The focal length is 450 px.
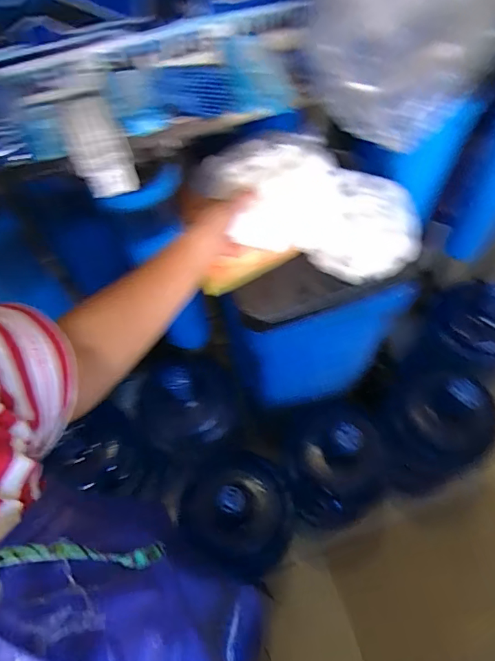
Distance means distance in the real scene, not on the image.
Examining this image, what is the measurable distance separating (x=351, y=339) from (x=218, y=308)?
303 millimetres

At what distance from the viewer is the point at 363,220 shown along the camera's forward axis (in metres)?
0.69

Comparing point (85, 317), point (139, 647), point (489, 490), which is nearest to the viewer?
point (139, 647)

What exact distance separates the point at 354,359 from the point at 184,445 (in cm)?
44.1

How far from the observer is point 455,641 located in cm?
112.1

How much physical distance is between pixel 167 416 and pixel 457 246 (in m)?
0.83

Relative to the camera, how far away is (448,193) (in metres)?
0.96

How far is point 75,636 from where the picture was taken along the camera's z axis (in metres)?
0.21

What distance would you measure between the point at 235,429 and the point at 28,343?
799 millimetres

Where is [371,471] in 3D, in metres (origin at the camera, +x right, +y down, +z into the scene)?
(0.273, 0.310, 0.993)

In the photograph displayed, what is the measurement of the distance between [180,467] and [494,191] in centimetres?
92.8

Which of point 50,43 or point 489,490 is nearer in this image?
point 50,43

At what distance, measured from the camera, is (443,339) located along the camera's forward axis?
118.7 cm

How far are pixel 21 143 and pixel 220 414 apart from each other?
0.71m

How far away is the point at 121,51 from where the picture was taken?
0.57m

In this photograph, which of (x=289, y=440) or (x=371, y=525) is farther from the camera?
(x=371, y=525)

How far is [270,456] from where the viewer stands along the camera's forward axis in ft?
3.40

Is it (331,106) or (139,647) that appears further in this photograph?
(331,106)

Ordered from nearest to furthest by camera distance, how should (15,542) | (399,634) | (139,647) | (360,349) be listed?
(15,542) → (139,647) → (360,349) → (399,634)

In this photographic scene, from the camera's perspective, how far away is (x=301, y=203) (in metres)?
0.64

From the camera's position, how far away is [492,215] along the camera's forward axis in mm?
1036

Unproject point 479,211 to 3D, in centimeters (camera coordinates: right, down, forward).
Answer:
(52.7, -27.0, 102.5)

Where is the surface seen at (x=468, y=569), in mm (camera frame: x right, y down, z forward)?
(579, 625, 1179)
